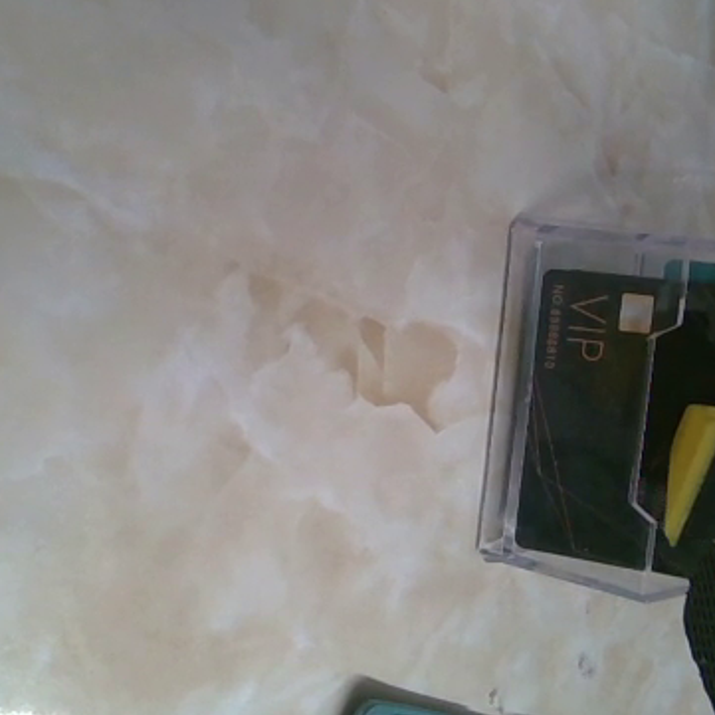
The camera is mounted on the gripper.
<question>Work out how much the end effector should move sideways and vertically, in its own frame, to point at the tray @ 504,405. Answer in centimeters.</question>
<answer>Move 5.9 cm right and 6.6 cm down.</answer>
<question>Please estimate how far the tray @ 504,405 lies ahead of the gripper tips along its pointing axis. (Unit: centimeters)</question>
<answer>13.3 cm along the approach axis.</answer>
